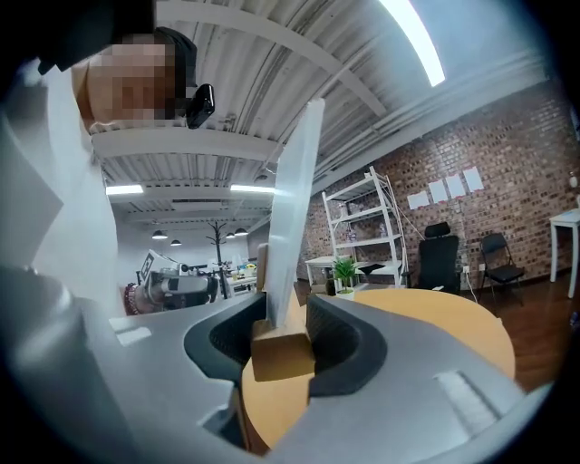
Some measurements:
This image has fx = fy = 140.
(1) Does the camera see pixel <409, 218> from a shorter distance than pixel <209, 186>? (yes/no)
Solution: Yes
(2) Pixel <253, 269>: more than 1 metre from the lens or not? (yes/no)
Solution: Yes
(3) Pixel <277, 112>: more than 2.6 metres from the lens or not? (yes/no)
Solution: No
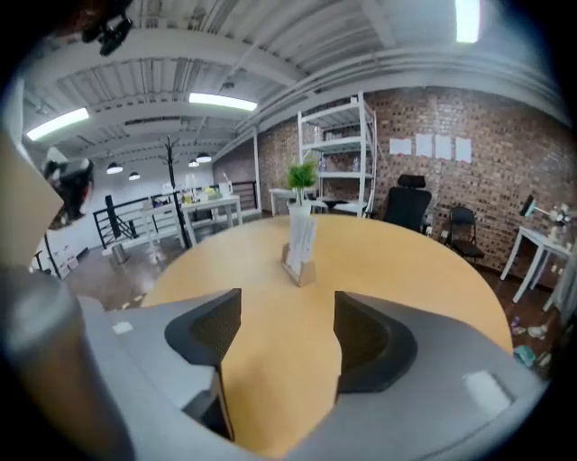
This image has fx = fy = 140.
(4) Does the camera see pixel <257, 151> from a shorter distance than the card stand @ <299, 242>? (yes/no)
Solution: No
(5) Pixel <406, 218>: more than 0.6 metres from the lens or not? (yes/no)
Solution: Yes
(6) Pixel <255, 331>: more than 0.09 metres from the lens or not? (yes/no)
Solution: Yes
